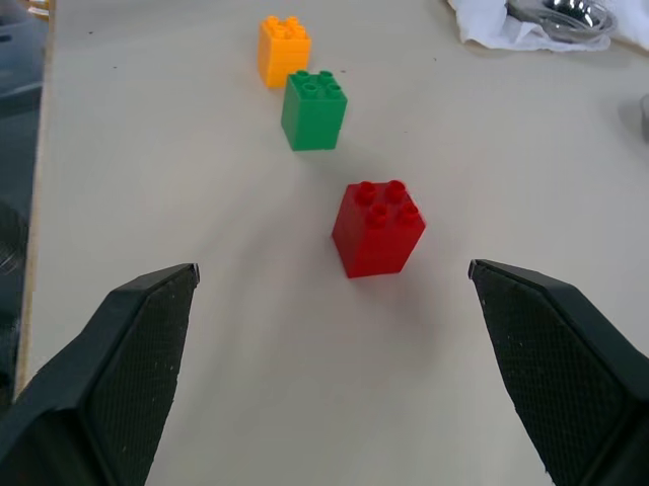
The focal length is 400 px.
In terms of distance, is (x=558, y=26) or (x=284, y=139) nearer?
(x=284, y=139)

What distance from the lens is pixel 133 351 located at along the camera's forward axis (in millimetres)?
66

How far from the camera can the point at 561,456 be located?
68mm

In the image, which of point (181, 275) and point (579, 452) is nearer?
point (579, 452)

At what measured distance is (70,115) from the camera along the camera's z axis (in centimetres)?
25.4

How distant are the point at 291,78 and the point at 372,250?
5.25 inches

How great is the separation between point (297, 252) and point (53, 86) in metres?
0.211

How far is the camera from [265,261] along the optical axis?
8.07 inches

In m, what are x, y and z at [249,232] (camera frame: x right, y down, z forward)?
(-0.037, -0.006, 0.216)

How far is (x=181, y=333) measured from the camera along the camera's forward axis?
9.1cm

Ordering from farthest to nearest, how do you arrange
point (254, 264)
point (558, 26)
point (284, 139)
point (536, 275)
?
point (558, 26) > point (284, 139) > point (254, 264) > point (536, 275)

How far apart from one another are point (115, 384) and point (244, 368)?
0.110 metres

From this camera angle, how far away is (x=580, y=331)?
0.215ft

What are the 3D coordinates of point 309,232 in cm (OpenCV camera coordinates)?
(-0.6, -0.6, 22.4)

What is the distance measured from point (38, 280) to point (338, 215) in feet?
0.476

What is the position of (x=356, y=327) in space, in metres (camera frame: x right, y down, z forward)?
(0.017, 0.040, 0.191)

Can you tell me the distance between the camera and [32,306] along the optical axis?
0.170 m

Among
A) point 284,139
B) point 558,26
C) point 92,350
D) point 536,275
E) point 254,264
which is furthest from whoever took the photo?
point 558,26

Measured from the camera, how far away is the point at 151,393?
2.85 inches

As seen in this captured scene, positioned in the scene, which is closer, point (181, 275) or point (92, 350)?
point (92, 350)

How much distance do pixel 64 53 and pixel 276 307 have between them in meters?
0.266

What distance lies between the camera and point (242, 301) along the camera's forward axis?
188 millimetres

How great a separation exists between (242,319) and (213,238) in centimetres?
5.0
